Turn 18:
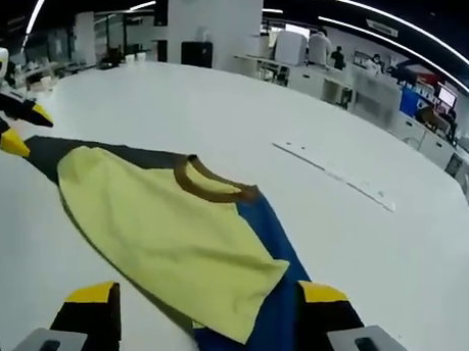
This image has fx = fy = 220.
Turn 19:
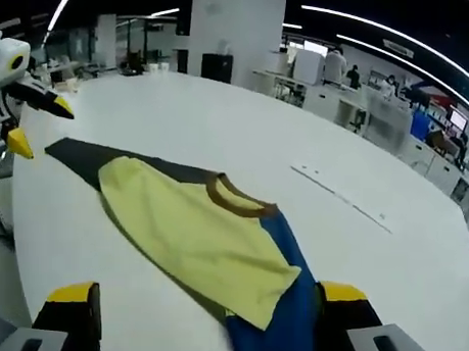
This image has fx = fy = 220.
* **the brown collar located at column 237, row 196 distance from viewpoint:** 15 inches
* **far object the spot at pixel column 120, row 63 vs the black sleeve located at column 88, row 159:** The spot at pixel column 120, row 63
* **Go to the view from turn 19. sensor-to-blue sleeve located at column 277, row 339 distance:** 7 inches
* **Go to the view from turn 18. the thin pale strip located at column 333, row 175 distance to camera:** 15 inches
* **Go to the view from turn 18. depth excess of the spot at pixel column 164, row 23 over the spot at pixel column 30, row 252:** 98 inches
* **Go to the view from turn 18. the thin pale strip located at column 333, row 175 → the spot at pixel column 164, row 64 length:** 53 inches
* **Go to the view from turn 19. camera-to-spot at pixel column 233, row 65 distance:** 105 inches
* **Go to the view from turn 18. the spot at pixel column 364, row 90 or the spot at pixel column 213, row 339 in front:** The spot at pixel column 213, row 339
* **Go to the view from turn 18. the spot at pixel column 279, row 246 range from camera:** 10 inches
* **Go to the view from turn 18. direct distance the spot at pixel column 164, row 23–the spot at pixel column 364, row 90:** 117 inches
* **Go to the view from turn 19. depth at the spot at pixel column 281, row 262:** 10 inches
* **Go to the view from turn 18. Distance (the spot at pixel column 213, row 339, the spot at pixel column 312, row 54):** 159 inches
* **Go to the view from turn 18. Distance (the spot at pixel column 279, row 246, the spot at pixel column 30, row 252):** 13 inches
